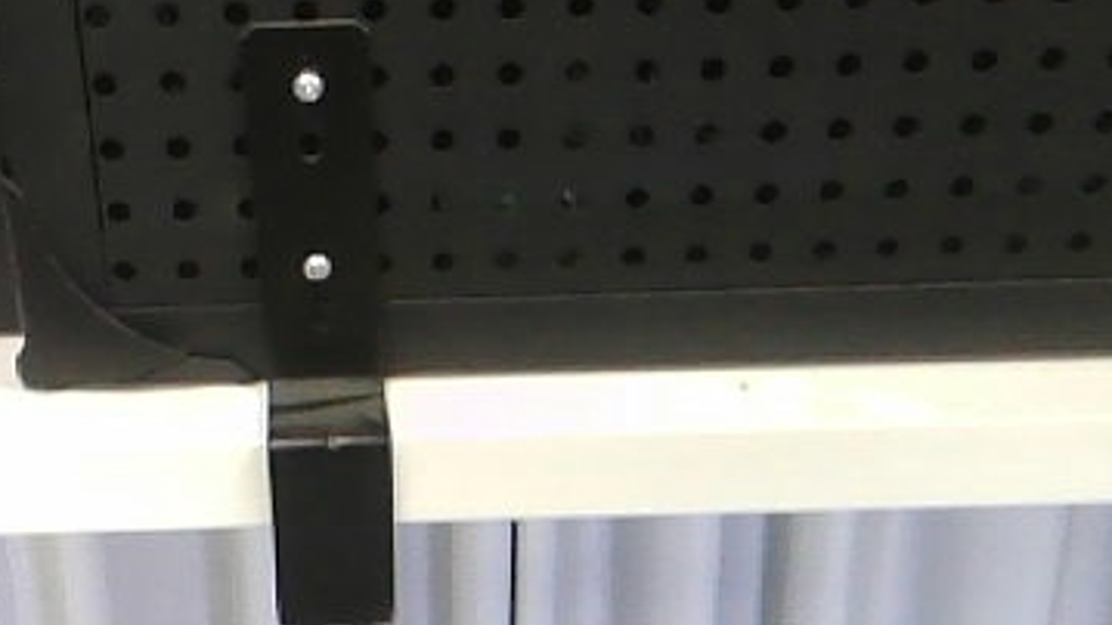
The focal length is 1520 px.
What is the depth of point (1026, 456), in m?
0.38
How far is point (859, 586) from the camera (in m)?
1.27
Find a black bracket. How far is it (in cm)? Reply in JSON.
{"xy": [308, 72], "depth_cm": 35.5}
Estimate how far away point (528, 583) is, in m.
1.23
